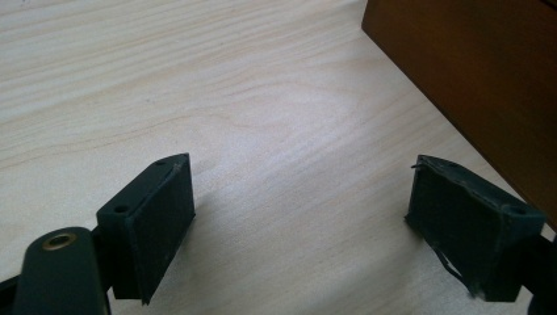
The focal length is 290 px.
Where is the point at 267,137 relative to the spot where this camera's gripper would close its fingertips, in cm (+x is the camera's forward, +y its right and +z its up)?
(0.4, -1.4, 1.6)

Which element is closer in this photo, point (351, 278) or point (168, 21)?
point (351, 278)

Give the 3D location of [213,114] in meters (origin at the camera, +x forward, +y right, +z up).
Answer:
(0.123, -0.028, 0.019)

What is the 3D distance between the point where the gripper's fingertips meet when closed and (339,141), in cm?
2.1

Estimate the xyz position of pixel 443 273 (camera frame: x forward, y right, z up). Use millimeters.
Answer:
(92, 54, -38)

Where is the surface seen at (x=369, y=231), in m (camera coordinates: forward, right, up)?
(0.099, 0.032, -0.026)

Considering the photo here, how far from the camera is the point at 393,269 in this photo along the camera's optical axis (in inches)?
3.65

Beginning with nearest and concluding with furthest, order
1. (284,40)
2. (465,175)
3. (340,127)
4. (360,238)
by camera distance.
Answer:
(465,175)
(360,238)
(340,127)
(284,40)

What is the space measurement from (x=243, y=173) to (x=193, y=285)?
0.137 feet

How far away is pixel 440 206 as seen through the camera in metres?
0.08

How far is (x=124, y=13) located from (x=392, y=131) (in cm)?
15.5

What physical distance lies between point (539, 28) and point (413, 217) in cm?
6.5

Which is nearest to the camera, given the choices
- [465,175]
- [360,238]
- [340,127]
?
[465,175]

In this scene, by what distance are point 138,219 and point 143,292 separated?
0.02m

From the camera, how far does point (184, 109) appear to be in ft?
0.41

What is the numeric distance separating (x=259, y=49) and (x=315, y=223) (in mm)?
91

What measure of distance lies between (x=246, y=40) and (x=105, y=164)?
8.8 centimetres

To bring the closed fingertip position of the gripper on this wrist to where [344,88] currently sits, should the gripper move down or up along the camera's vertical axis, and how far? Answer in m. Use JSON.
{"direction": "up", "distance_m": 0.039}

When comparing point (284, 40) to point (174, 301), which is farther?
point (284, 40)

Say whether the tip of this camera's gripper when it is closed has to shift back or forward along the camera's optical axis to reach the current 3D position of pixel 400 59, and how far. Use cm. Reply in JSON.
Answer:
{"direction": "forward", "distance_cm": 1.8}

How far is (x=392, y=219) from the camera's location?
0.10m

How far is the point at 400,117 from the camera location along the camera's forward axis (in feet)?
0.40

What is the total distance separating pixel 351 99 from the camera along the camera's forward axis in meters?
0.13

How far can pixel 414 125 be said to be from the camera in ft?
0.39

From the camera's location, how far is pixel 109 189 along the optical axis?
0.11 m

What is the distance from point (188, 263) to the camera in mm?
94
